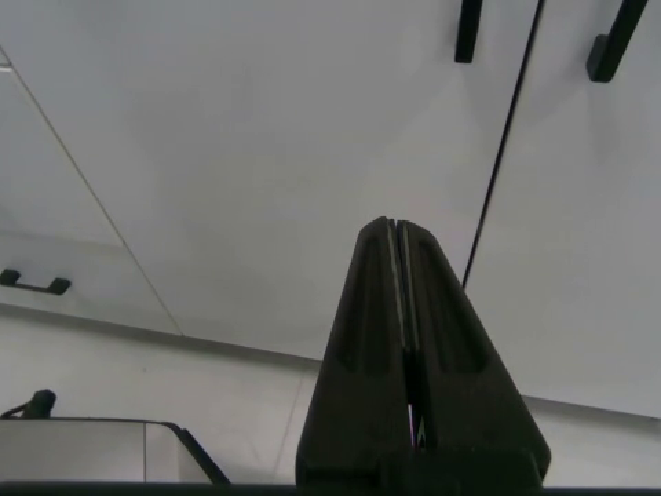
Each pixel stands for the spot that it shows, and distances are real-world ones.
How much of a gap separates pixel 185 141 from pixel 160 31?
3.95 inches

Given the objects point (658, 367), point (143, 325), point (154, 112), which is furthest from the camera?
point (143, 325)

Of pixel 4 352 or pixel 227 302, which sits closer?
pixel 227 302

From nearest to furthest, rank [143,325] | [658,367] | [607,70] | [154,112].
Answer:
1. [607,70]
2. [154,112]
3. [658,367]
4. [143,325]

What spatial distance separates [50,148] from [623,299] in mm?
609

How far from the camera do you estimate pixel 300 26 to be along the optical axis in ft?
1.030

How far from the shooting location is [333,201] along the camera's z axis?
17.35 inches

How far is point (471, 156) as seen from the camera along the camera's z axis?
37.0cm

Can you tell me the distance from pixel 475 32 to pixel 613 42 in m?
0.082

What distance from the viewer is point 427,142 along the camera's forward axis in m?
0.368

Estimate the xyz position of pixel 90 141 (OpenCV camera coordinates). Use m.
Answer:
(-0.223, -0.099, 0.437)

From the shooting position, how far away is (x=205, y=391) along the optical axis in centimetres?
76.5

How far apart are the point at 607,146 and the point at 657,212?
0.096 m

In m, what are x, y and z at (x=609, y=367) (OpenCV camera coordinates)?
(0.379, 0.162, 0.586)

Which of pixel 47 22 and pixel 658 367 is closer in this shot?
pixel 47 22

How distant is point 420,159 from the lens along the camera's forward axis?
0.383m

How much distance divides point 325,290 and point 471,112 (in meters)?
0.299

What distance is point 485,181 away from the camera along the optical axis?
38.7 cm

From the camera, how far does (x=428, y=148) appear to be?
0.372 metres

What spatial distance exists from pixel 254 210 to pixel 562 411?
0.603 metres

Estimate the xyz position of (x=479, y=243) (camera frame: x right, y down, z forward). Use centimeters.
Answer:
(15.2, -0.4, 44.8)

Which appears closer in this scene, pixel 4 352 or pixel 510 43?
pixel 510 43

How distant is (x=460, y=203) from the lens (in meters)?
0.412
